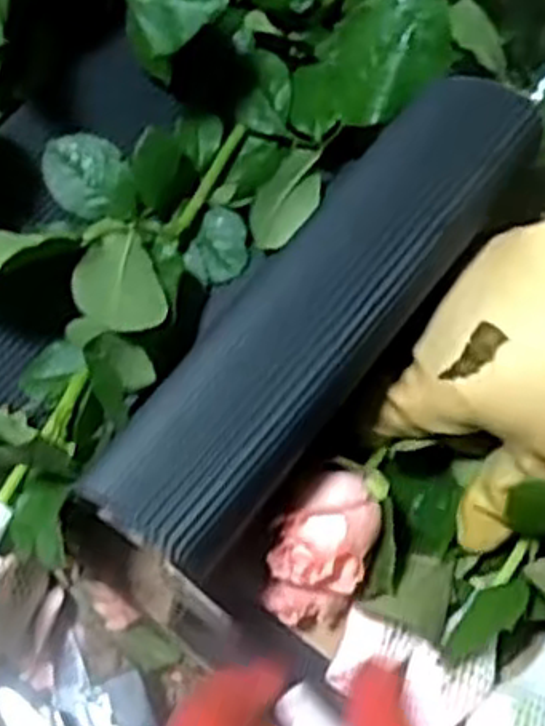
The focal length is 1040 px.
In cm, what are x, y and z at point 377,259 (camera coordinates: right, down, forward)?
(3.6, -3.6, 36.2)

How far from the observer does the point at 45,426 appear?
41.6cm

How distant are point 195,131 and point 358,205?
0.434ft

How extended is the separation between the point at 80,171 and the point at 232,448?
0.632 feet

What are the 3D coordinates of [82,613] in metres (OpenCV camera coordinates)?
(-0.089, 0.117, 0.484)

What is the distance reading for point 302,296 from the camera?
357mm

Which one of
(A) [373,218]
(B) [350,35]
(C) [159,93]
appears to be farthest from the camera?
(C) [159,93]

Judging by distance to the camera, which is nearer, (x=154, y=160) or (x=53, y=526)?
(x=53, y=526)

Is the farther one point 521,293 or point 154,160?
point 154,160

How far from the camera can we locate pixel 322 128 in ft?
1.477

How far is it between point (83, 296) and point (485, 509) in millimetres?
178

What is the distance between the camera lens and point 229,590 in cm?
41.6

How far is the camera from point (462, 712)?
40.2 cm

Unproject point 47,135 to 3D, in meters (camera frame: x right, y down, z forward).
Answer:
(-0.104, -0.105, 0.468)

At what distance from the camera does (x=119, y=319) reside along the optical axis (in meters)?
0.381

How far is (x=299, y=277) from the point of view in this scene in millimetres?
364

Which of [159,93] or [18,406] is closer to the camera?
[18,406]

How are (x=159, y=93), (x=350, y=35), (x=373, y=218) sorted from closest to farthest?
1. (x=373, y=218)
2. (x=350, y=35)
3. (x=159, y=93)

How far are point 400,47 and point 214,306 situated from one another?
0.440ft

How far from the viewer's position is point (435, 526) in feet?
1.450

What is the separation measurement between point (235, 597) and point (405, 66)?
8.86 inches

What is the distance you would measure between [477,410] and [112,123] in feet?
0.756

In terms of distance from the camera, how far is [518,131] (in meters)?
0.380
